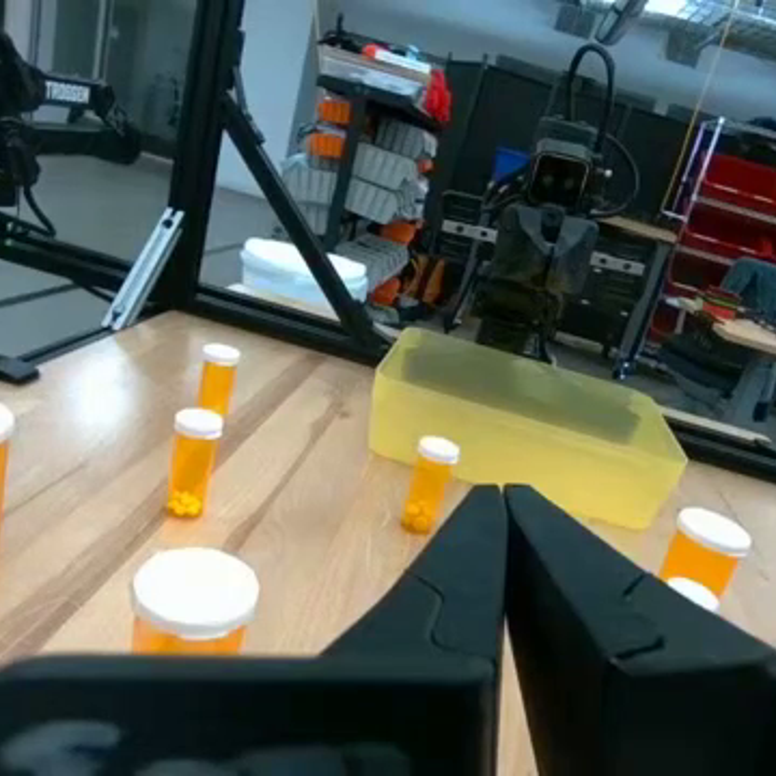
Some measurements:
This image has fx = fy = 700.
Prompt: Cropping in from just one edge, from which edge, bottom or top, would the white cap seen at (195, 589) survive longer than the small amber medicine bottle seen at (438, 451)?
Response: top

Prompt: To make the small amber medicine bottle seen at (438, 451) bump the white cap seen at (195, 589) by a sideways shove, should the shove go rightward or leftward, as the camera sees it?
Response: leftward

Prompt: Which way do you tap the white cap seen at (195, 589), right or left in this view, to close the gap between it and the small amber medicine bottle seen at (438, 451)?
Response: right

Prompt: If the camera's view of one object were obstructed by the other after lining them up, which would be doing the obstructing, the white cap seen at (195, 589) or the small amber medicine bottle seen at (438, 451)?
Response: the white cap

